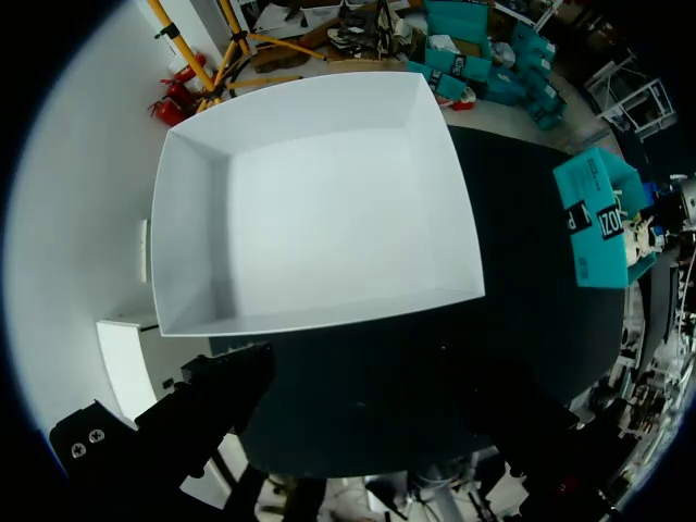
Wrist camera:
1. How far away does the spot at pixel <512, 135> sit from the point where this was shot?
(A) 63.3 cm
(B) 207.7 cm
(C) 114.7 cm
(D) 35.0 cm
C
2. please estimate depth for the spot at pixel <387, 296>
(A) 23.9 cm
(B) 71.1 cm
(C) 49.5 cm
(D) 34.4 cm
D
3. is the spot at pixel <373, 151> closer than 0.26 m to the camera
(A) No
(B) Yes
A
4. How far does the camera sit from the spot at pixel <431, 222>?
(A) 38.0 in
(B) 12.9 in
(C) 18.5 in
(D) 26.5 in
B
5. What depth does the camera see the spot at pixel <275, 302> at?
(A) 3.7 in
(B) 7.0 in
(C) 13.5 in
C
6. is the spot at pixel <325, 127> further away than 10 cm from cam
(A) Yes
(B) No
A
